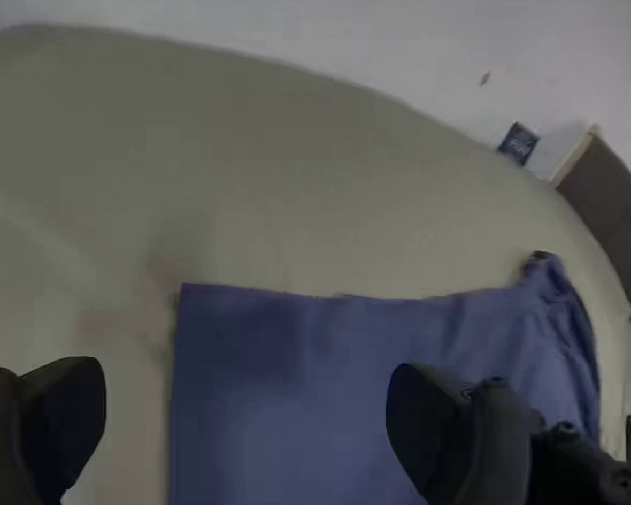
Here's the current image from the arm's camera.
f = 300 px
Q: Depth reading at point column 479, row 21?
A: about 61.6 cm
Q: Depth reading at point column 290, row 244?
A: about 26.8 cm
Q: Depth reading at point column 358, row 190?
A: about 36.7 cm
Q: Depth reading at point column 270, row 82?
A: about 51.0 cm
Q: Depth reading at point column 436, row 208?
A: about 42.3 cm
